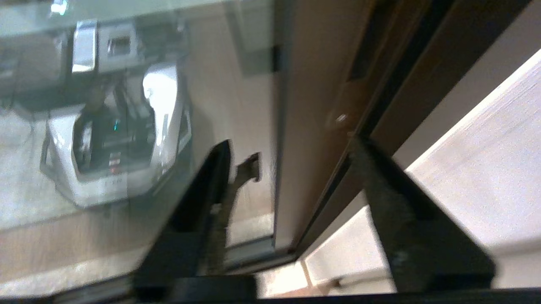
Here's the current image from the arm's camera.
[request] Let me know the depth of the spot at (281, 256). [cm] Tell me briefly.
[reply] From where the picture was taken, the spot at (281, 256) is about 117.2 cm away.
